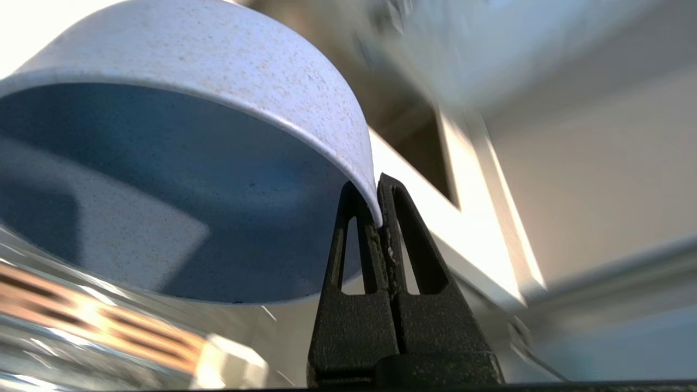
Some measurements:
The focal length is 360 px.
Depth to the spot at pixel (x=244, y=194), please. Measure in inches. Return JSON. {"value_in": 7.5}
